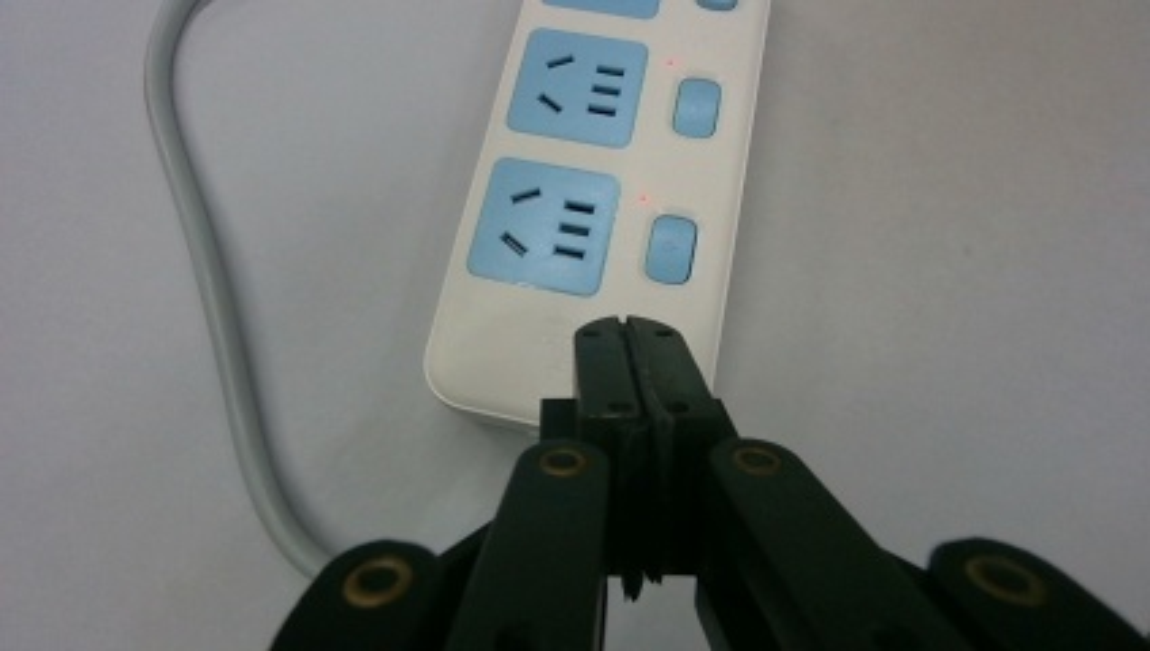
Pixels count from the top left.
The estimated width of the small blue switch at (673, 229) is 0.012 m.
